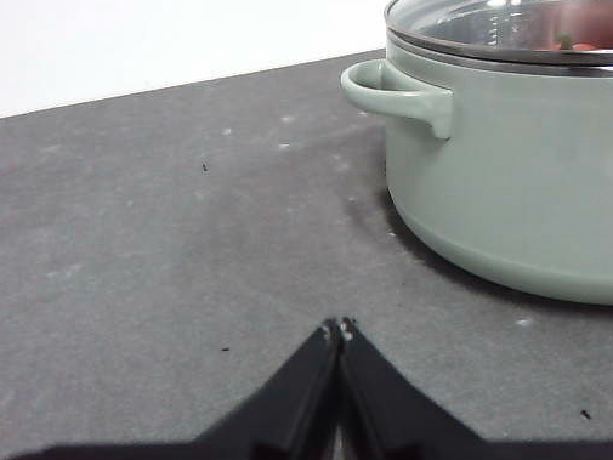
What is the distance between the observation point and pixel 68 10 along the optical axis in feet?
2.288

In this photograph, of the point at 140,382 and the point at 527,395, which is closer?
the point at 527,395

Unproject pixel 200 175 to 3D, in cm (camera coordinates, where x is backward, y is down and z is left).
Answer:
(-51.2, -5.0, 9.7)

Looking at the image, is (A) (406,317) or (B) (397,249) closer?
(A) (406,317)

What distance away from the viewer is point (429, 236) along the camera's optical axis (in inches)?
12.79

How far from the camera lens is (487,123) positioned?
10.01 inches

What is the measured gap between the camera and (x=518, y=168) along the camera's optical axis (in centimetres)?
25.4

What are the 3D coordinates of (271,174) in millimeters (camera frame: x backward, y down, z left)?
(-495, -50, 31)

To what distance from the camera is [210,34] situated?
2.469ft

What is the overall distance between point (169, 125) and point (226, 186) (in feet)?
0.609

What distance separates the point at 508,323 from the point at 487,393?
0.051 m

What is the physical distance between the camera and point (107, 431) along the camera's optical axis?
27.8 centimetres

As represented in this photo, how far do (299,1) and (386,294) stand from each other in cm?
55.5

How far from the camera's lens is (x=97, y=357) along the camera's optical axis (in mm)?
324

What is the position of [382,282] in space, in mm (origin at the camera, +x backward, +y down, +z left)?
(-346, 33, -48)

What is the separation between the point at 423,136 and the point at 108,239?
26.5 cm

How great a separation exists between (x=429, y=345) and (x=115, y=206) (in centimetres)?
30.4

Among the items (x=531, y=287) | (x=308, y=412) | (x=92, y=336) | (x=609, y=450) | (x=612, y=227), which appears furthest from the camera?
(x=92, y=336)

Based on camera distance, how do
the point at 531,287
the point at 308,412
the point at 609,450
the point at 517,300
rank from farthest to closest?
the point at 517,300 → the point at 531,287 → the point at 308,412 → the point at 609,450

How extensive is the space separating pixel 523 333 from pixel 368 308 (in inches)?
3.45

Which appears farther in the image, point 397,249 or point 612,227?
point 397,249

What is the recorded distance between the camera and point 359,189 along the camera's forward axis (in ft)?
1.471

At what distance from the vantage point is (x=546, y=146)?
0.792 ft
